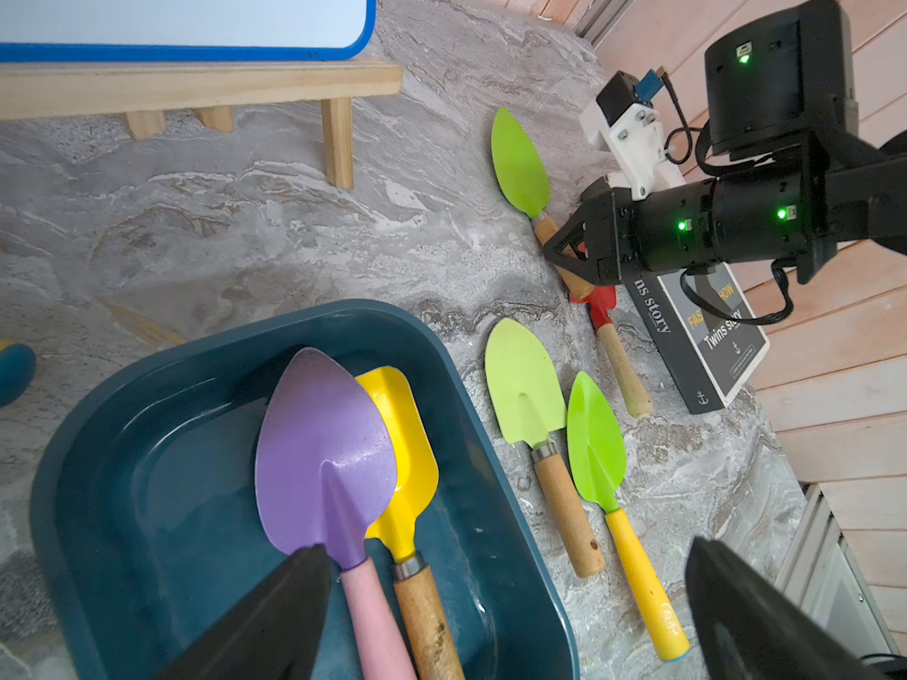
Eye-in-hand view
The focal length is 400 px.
**Can you confirm the jaws are lined up with the yellow shovel located at <385, 384> to within 4.1 cm? Return a boolean.**
false

**How far to the side of the end effector does the purple shovel located at <326, 455> lie in cm? No need to be exact.**
left: 10 cm

**How far forward until the jaws are level with the purple shovel located at <326, 455> in cm? No need to be exact.**
10 cm

